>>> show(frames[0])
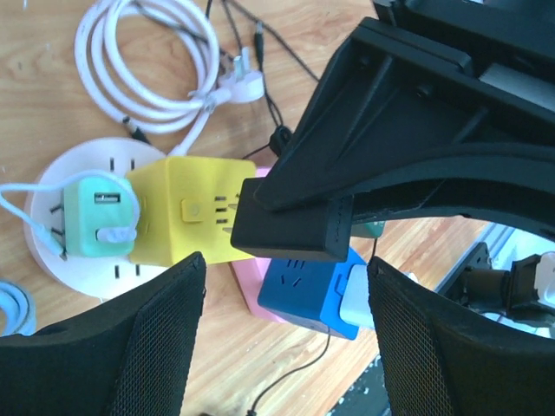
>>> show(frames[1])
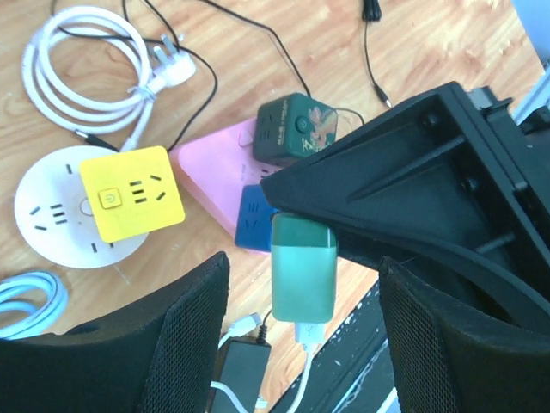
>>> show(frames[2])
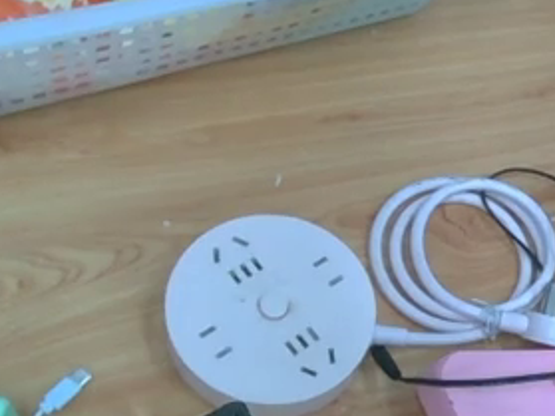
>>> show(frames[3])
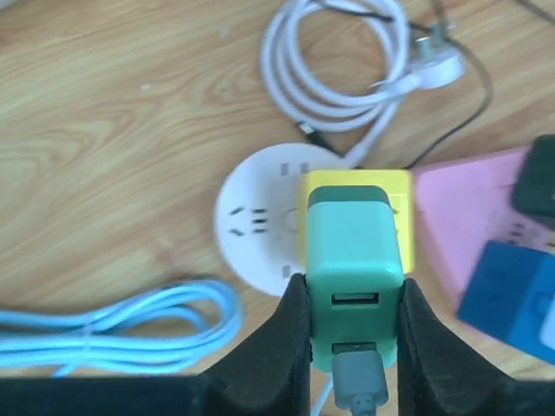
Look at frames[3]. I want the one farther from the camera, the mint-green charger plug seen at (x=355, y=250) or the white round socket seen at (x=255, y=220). That's the white round socket.
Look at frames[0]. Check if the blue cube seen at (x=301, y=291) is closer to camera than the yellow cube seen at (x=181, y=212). no
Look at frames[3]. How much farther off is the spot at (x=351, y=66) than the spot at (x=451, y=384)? Around 29.6 centimeters deeper.
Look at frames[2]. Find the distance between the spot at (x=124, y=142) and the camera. Close to 50.3 centimeters.
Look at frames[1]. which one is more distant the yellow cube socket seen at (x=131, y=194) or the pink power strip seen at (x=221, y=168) That would be the pink power strip.
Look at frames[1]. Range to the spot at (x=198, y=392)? 10.8 centimeters, roughly.
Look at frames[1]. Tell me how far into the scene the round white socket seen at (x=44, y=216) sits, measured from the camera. Roughly 30.0 centimeters from the viewpoint.
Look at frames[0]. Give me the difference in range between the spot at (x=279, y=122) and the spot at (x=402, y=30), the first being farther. Something like 22.7 centimeters.
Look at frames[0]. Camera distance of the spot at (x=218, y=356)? Approximately 30.4 centimeters.
